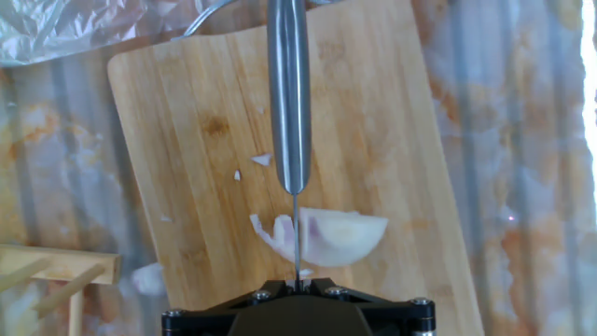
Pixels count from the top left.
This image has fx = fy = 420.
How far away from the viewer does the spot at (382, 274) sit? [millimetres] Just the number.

338

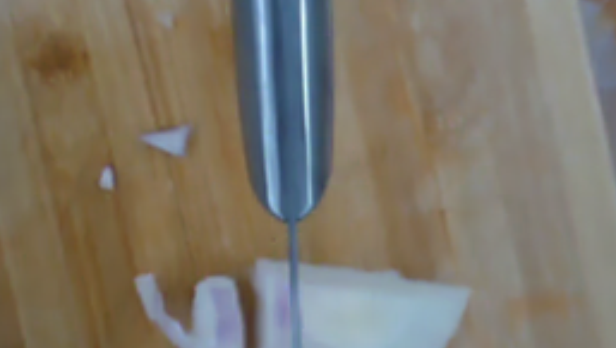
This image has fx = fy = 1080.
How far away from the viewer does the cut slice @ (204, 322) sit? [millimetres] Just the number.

331

